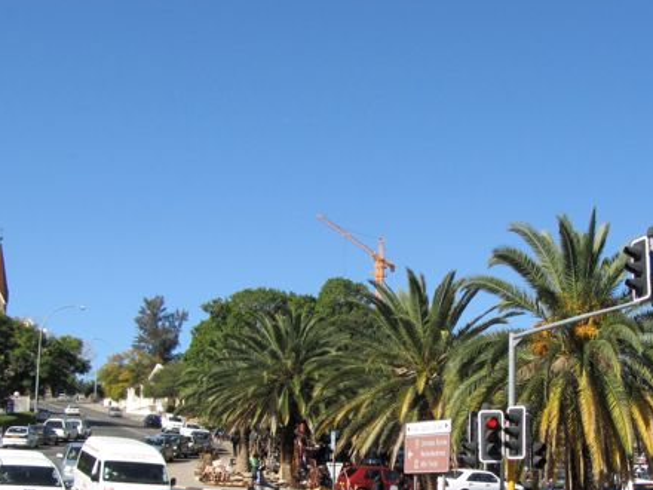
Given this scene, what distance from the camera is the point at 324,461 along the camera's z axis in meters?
59.5

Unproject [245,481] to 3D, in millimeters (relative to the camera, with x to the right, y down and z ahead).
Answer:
(-3957, 11599, 48552)

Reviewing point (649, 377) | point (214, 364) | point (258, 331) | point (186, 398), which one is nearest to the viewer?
point (649, 377)

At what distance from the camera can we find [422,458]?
23.2 meters

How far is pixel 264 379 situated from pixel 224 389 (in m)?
4.44

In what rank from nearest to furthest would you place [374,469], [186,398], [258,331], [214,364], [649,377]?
[649,377] → [374,469] → [258,331] → [214,364] → [186,398]

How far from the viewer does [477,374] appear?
81.2ft

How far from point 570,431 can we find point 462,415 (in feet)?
9.28

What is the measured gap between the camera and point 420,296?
104 ft

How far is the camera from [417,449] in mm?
23467

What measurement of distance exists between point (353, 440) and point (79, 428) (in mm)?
49790

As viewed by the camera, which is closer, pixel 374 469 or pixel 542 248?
pixel 542 248

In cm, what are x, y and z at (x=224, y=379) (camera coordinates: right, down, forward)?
(-506, 671, 4960)

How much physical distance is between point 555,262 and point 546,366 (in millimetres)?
2642

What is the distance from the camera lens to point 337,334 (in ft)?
147

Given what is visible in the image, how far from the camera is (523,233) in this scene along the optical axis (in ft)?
81.5

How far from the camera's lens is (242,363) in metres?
48.5

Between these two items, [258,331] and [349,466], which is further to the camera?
[258,331]

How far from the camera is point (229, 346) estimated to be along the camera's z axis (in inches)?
2012

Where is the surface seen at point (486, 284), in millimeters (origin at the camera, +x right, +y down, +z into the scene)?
(4062, 1004, 25079)

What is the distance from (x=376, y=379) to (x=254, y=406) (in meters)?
14.9

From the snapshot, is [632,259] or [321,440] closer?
[632,259]

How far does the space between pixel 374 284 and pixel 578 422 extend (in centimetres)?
1016
